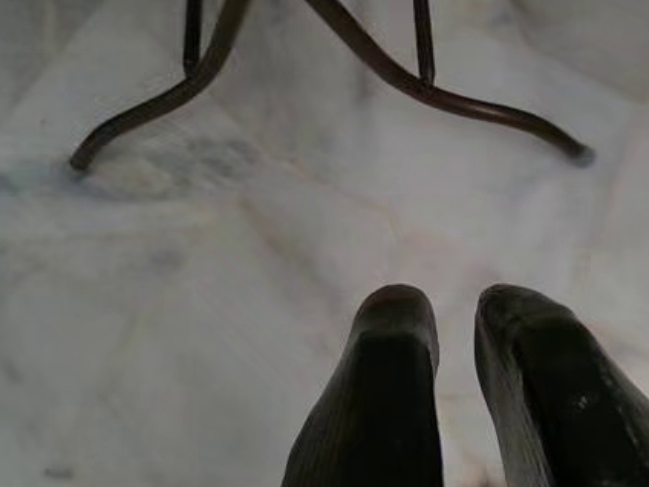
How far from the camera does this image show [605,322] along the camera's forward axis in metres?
0.675

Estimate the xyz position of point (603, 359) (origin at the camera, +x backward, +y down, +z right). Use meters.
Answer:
(-0.068, 0.013, 0.032)

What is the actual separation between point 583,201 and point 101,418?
0.624 meters

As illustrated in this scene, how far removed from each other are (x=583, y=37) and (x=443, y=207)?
0.315 meters

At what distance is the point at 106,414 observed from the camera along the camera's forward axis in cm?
70.8

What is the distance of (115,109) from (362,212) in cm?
36.0

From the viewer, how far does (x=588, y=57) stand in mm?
795

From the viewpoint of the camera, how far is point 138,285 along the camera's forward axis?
0.761m

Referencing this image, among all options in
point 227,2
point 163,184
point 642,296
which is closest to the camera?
point 227,2

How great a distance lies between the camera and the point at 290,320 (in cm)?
71.7

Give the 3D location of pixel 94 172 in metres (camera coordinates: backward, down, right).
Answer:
(-0.826, -0.092, -0.296)

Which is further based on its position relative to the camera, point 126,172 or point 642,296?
point 126,172

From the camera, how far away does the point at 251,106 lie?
82.5 cm

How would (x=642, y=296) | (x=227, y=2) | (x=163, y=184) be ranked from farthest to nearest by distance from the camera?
(x=163, y=184), (x=642, y=296), (x=227, y=2)

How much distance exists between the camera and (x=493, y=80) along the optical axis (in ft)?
2.627

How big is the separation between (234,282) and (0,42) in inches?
19.50

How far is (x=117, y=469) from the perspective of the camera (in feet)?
2.247

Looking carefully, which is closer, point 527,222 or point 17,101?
point 527,222

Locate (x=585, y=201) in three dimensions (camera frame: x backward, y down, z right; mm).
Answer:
(-738, -53, 325)

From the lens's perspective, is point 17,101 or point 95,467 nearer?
point 95,467

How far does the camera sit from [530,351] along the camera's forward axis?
6.9cm

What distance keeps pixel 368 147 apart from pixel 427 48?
0.516 feet

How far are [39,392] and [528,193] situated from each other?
2.051 ft
